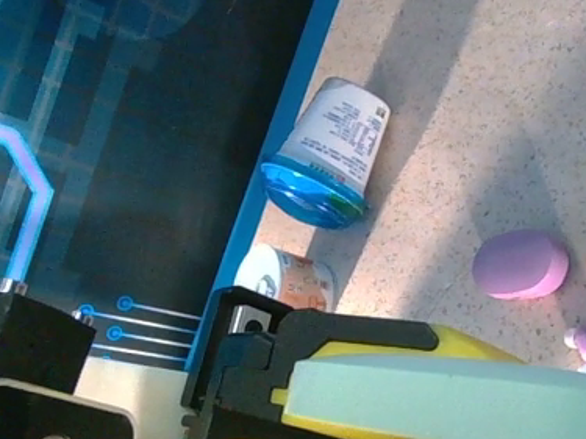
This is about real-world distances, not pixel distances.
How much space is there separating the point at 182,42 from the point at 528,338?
49.1 cm

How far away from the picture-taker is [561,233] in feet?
1.218

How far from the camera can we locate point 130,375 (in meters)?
0.154

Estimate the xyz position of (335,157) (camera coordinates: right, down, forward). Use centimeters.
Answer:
(3.5, -5.1, 50.4)

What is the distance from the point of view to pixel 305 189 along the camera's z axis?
512 millimetres

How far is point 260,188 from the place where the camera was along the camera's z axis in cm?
73.1

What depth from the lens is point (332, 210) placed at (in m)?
0.519

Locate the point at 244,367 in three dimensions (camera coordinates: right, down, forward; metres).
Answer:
(-0.011, 0.035, 0.143)

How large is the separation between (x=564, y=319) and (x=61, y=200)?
1.668 feet

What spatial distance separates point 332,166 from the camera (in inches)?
19.74

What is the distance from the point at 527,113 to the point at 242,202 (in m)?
0.404

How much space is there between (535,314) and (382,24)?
1.148 ft

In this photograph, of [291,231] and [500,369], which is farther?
[291,231]

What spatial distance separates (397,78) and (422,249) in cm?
17.5

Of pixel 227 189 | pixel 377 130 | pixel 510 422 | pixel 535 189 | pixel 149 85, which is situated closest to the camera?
pixel 510 422

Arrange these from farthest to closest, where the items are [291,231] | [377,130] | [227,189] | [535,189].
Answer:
[227,189], [291,231], [377,130], [535,189]

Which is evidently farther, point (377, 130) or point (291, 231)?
point (291, 231)

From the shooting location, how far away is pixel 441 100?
0.500 metres

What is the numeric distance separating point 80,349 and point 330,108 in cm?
41.0

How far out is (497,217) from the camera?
1.368 ft

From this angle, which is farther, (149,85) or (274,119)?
(274,119)

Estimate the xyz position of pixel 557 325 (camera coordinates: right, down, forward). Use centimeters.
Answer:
(16.0, 6.4, 35.6)

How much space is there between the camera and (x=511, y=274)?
0.363m
